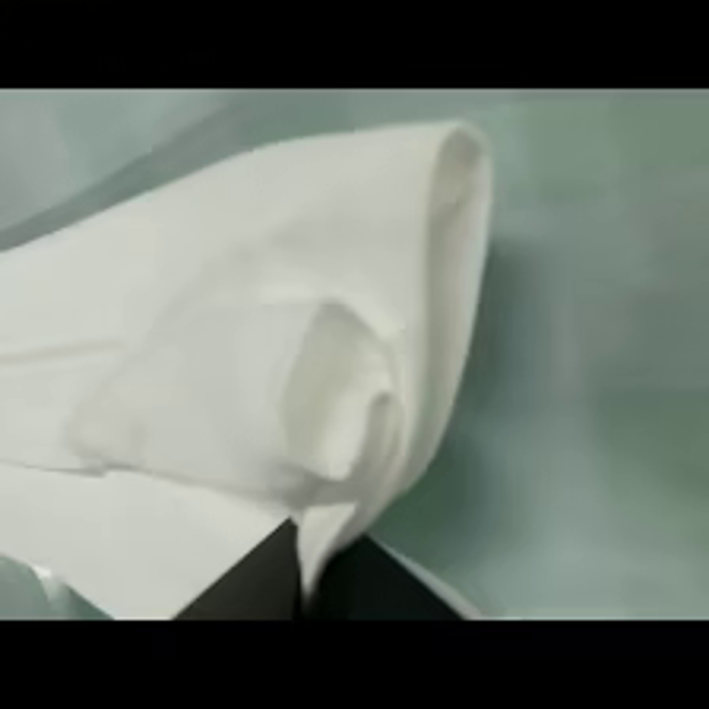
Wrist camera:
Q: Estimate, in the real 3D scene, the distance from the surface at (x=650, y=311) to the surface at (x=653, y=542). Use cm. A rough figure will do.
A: About 6 cm, straight-line.
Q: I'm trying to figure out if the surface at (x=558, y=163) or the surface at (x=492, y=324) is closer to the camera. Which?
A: The closer one is the surface at (x=558, y=163).
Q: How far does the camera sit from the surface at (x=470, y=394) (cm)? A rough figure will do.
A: 19 cm or so.
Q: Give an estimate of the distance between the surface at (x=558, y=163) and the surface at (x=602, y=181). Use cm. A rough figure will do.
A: Looks like 1 cm.
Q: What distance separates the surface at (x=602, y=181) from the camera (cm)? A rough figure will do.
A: 15 cm from the camera.
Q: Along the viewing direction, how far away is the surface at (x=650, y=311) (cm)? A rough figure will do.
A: Estimated at 15 cm.
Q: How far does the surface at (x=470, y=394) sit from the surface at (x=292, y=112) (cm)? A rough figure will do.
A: 9 cm or so.
